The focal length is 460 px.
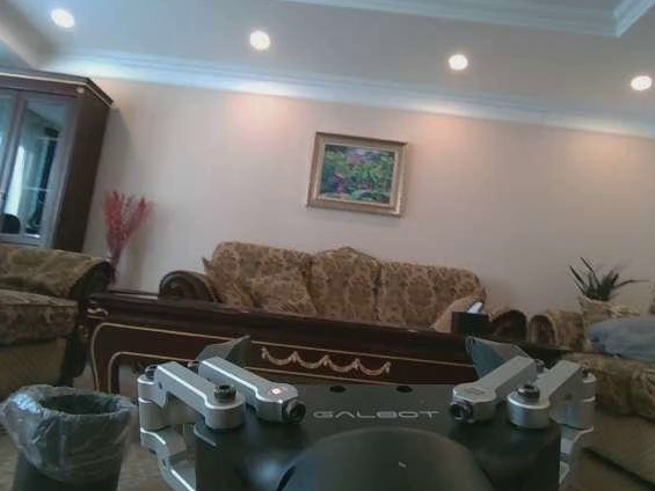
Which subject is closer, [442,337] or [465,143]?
[442,337]

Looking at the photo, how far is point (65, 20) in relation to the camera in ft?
11.733

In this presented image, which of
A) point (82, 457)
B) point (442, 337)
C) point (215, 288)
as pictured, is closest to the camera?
point (82, 457)

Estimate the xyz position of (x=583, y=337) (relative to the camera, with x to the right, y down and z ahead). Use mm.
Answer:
(1356, 489, 2365)

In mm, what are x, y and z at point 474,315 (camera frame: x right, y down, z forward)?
(590, 282, 1810)

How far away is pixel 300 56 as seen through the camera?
368.9cm

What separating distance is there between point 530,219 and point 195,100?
9.992 ft

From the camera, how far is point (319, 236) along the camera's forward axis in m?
3.779

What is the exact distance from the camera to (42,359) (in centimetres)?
202.2

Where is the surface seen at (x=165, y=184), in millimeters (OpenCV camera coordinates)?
(-1366, -513, 3853)

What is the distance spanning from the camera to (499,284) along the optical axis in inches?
145.74

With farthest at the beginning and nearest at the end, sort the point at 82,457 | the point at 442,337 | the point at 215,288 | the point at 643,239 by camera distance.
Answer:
the point at 643,239, the point at 215,288, the point at 442,337, the point at 82,457

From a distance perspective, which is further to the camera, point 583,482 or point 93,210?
point 93,210

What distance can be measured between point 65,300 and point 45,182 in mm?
1822

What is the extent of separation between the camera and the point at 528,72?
3.477 m

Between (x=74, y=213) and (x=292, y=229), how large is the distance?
172.3 cm

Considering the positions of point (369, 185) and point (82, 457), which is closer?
point (82, 457)

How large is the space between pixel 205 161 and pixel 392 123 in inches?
64.20

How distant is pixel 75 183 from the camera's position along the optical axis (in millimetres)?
3588

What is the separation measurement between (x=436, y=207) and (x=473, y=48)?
4.124 ft

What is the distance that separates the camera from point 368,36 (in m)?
3.290

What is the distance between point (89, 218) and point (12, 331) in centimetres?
230.0

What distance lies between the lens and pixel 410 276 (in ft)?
11.187
